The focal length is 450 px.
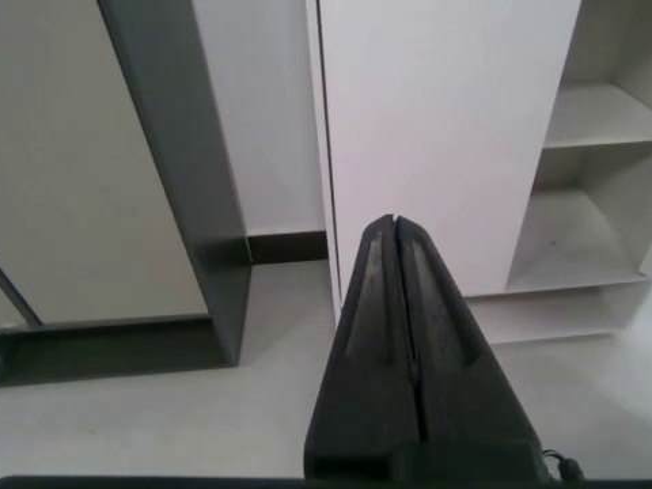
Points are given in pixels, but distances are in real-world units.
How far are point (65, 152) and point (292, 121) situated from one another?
339 mm

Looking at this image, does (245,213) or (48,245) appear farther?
(245,213)

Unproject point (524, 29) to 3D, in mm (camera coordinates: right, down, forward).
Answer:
(184, -199, 398)

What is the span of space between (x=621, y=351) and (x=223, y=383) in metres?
0.64

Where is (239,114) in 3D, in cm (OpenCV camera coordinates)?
(-13.4, -20.3, 71.0)

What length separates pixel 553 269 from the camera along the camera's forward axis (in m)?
0.65

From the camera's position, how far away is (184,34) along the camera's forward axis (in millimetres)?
573

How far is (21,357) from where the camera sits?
0.72 metres

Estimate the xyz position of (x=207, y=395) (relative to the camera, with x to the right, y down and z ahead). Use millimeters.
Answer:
(-179, 229, 682)

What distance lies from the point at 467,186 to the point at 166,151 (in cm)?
33.6

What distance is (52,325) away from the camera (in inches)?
24.83

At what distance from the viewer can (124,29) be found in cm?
41.1

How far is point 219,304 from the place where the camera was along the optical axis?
63.9cm

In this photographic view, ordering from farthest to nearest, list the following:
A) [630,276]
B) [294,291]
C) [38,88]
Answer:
[294,291] → [630,276] → [38,88]

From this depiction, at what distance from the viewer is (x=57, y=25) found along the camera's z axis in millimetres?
396

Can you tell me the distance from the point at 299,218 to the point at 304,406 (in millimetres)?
343

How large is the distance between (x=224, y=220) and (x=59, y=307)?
25.1cm

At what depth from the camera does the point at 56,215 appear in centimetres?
51.8

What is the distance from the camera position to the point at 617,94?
643 mm

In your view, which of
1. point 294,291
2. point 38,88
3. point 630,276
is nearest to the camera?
point 38,88

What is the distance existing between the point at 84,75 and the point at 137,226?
0.565 ft

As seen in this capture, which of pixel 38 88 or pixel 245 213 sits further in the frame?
pixel 245 213

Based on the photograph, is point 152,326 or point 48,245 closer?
point 48,245
